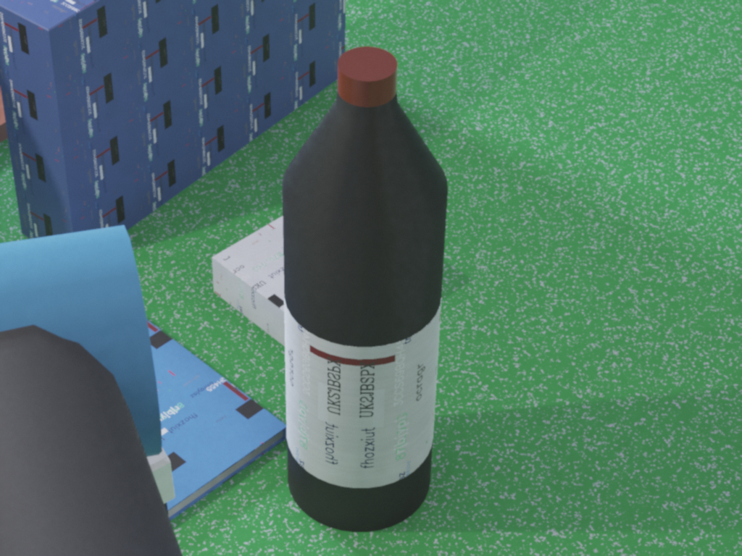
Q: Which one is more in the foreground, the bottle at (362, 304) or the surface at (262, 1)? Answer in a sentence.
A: Looking at the bottle at (362, 304) and the surface at (262, 1), what sits nearer the lens is the bottle at (362, 304).
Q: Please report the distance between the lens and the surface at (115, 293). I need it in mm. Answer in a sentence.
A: The surface at (115, 293) is at a depth of 689 mm.
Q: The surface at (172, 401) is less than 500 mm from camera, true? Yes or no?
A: No
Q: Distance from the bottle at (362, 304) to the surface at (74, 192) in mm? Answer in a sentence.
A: The surface at (74, 192) and the bottle at (362, 304) are 330 mm apart.
